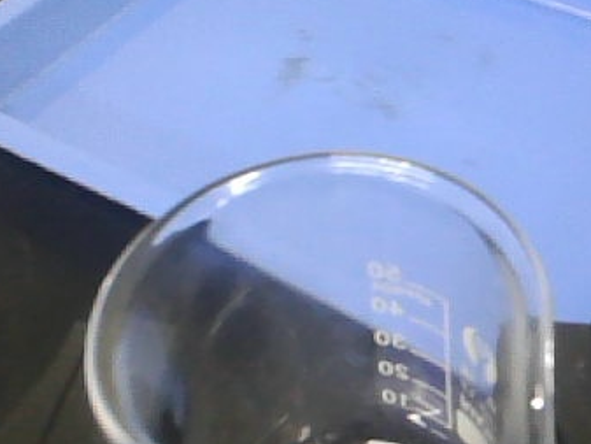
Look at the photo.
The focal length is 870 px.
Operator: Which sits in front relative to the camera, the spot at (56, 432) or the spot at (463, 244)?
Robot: the spot at (56, 432)
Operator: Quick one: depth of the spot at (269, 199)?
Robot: 13.0 cm
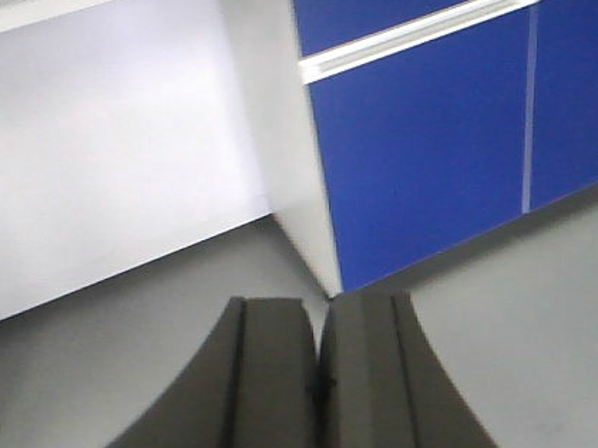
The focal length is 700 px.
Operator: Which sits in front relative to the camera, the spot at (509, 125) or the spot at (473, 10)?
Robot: the spot at (473, 10)
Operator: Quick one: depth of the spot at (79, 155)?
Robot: 125.4 cm
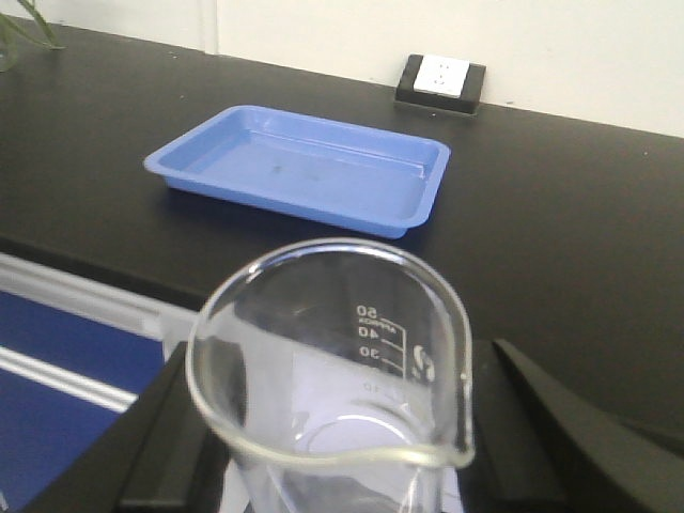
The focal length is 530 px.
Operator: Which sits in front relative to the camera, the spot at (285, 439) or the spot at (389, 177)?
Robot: the spot at (285, 439)
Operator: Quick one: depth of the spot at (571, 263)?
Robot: 55.7 cm
